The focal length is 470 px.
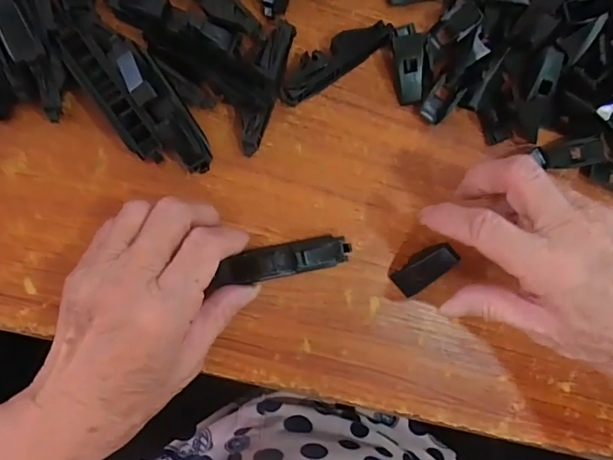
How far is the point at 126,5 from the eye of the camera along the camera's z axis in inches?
10.44

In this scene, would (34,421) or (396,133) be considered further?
(396,133)

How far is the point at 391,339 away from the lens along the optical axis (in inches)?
11.65

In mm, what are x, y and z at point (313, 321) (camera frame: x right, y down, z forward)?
(4, 56, 286)

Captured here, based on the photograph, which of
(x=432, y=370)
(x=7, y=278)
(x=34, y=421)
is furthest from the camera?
(x=432, y=370)

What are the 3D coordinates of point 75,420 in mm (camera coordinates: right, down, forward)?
(-105, 86, 212)

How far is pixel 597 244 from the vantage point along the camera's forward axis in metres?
0.225

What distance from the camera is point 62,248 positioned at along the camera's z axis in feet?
0.864

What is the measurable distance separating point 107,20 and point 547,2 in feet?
0.886

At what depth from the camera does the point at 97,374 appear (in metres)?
0.214

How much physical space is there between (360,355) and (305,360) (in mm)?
35

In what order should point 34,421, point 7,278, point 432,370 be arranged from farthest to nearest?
point 432,370
point 7,278
point 34,421

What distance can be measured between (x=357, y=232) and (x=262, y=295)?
0.070 metres

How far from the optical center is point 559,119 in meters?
0.322

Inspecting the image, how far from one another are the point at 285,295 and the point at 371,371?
7.3 cm

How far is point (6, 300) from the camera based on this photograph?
25.7cm

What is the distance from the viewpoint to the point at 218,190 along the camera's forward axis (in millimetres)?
278

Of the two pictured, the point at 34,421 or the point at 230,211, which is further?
the point at 230,211

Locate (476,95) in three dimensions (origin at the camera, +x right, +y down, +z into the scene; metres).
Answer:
(0.107, -0.085, 0.297)

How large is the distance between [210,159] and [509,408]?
247 millimetres

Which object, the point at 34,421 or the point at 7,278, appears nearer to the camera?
the point at 34,421

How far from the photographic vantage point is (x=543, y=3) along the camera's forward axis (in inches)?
11.83

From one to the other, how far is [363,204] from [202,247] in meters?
0.114
